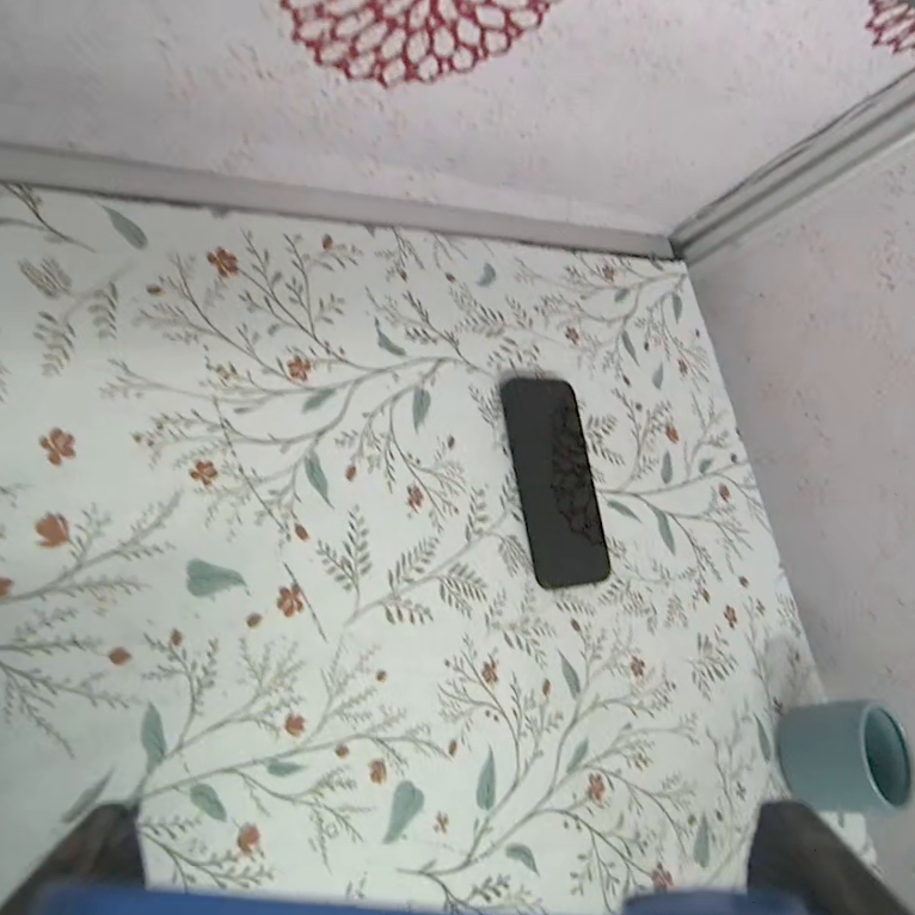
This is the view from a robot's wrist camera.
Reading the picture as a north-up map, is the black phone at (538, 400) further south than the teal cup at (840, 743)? no
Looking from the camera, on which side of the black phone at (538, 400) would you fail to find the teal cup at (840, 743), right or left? left
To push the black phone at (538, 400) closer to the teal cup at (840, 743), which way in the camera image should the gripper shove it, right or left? right
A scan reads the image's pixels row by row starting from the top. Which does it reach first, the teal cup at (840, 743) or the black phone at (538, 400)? the black phone
